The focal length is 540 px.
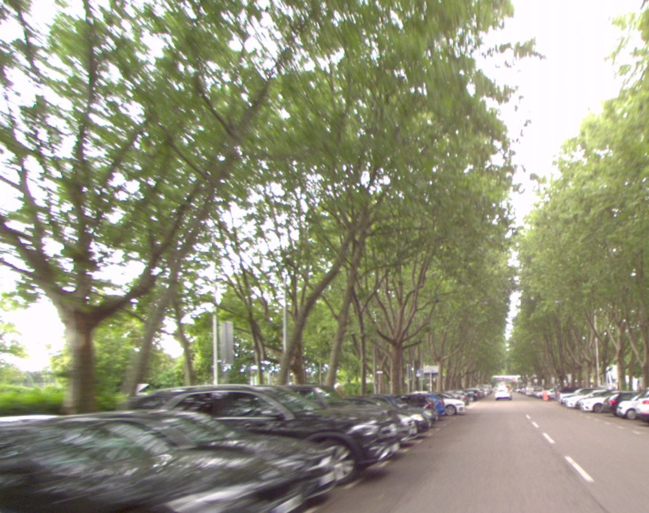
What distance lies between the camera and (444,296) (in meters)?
42.1

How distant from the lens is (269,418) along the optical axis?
30.5ft

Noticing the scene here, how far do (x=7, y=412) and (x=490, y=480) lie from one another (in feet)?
56.3

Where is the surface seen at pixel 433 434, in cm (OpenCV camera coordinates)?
(372, 617, 1865)

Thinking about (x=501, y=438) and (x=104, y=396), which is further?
(x=104, y=396)

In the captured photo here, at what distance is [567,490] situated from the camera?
288 inches

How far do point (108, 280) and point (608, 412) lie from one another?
26.4 metres

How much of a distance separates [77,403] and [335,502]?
15889 millimetres

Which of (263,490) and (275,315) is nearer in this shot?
(263,490)

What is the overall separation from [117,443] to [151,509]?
1934 mm

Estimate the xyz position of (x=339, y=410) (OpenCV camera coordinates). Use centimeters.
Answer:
(31, 338, 1239)

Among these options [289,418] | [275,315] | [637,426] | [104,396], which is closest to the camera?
[289,418]

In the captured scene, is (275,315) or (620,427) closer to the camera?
(620,427)

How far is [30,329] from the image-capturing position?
7699cm

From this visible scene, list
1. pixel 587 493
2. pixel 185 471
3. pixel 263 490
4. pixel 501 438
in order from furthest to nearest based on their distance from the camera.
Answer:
pixel 501 438 > pixel 587 493 > pixel 185 471 > pixel 263 490

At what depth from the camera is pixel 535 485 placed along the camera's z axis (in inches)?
313

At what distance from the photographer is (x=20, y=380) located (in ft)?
253

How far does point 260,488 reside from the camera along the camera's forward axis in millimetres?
5288

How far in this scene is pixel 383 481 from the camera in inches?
375

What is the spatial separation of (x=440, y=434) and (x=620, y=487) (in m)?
11.6

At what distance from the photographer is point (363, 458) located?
8682 mm

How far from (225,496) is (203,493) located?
18 centimetres

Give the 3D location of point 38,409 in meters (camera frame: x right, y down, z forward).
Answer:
(-9.29, 5.45, 21.96)
